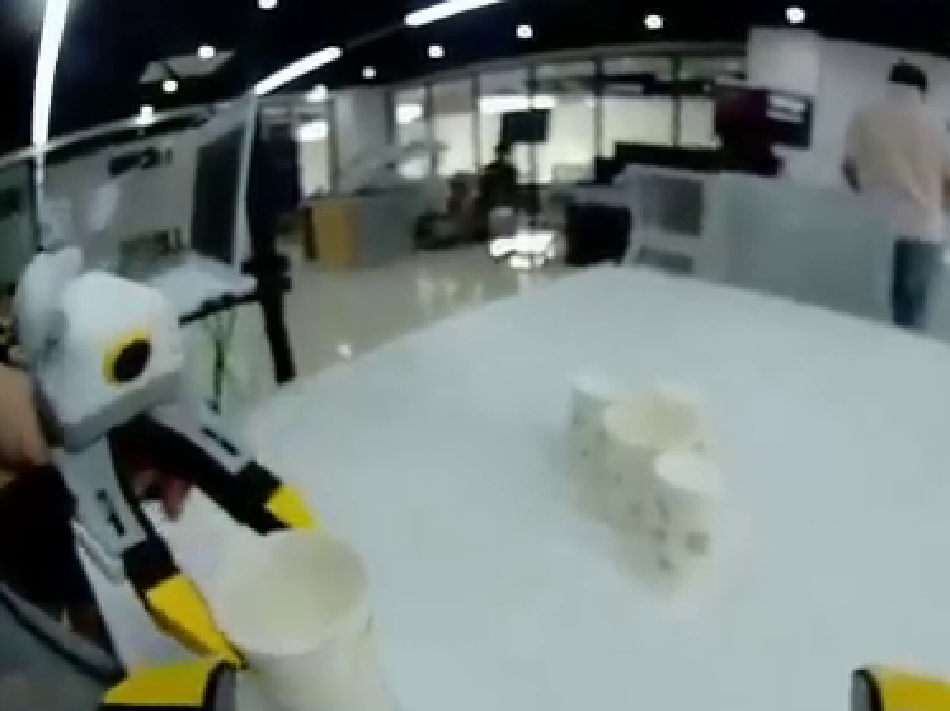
The white paper cup at (689,483) — how wide is it in reality (inches)?
Answer:
1.7 in.
Longest side of the white paper cup at (689,483) — how long (inches)?
Answer:
3.3 in.
Checking: how far is the white paper cup at (689,483) from my camera right now (inches)?
Answer:
12.8 in.
